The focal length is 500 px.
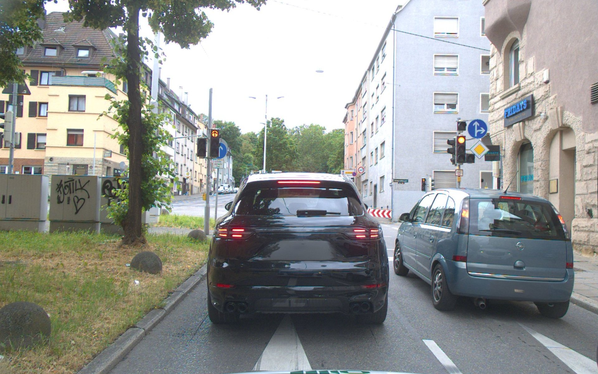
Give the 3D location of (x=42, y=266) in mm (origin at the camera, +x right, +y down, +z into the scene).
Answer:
(-3887, 1173, 7481)

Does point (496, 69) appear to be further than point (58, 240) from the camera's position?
Yes

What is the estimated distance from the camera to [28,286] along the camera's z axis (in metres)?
6.09

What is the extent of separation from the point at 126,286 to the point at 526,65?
13441 millimetres

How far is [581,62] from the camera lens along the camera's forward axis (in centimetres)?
1240

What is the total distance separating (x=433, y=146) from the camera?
36.3 meters

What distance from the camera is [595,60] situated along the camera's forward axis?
11.8 meters

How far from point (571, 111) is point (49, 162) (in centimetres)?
4467

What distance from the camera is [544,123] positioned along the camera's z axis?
14.2 m

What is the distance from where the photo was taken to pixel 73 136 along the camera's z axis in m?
46.7

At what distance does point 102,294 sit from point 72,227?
23.1 feet

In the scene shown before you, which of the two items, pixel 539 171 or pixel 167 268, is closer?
pixel 167 268

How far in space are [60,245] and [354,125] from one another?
5679 cm

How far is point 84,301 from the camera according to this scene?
227 inches

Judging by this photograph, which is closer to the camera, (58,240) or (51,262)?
(51,262)

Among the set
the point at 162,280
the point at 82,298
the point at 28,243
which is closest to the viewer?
the point at 82,298

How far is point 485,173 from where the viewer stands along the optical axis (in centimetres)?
3752

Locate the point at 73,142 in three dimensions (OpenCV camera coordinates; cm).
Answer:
(-2141, -370, 4673)

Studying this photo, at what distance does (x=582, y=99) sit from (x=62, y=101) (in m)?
45.1

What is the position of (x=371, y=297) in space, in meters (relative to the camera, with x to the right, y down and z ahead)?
(0.66, 1.06, 4.95)

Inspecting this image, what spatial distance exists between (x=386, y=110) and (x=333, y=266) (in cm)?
3662

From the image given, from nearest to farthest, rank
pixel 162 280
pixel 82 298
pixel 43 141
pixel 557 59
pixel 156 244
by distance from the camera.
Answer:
pixel 82 298
pixel 162 280
pixel 156 244
pixel 557 59
pixel 43 141

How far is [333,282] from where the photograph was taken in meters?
4.82
